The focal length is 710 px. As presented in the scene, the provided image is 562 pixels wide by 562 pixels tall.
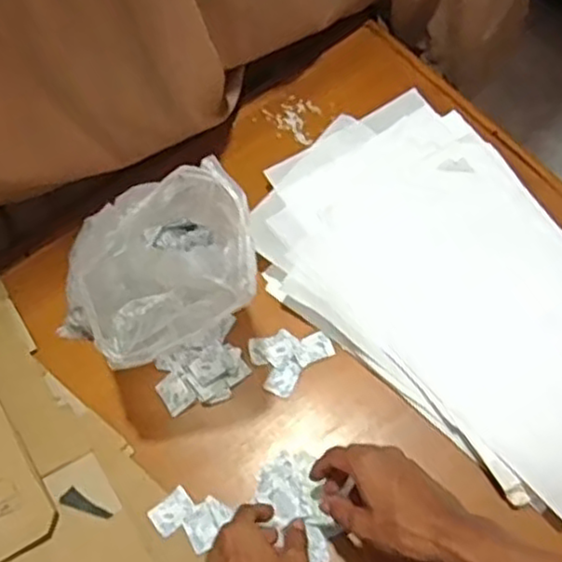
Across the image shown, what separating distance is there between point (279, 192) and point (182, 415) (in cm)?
26.3

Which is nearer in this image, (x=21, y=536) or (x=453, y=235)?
(x=21, y=536)

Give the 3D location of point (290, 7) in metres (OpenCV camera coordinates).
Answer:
(0.011, -0.300, 0.775)

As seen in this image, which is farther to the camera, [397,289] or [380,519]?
[397,289]

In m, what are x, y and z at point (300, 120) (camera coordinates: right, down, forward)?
(0.023, -0.195, 0.858)

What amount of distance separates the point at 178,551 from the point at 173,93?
43.7 centimetres

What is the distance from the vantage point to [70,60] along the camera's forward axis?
601 mm

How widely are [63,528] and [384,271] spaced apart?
0.40 m

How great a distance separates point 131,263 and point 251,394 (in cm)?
18.5

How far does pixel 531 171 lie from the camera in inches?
31.77

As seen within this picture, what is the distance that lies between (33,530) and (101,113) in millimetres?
391

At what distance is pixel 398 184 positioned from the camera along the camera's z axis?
0.80 meters

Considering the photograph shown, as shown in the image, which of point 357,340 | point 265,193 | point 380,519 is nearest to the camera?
point 380,519

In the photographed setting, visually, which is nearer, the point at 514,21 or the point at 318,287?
the point at 318,287

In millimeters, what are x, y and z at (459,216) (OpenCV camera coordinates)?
(195, -71, 780)

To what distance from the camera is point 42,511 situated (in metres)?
0.65

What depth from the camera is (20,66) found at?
586 millimetres

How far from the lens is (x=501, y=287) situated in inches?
29.44

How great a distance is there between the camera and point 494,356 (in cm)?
71.0

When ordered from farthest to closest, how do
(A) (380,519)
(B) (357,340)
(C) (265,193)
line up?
(C) (265,193) → (B) (357,340) → (A) (380,519)

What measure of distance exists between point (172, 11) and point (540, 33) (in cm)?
133.7

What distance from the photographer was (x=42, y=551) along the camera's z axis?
0.63 m

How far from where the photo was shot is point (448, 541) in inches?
19.97
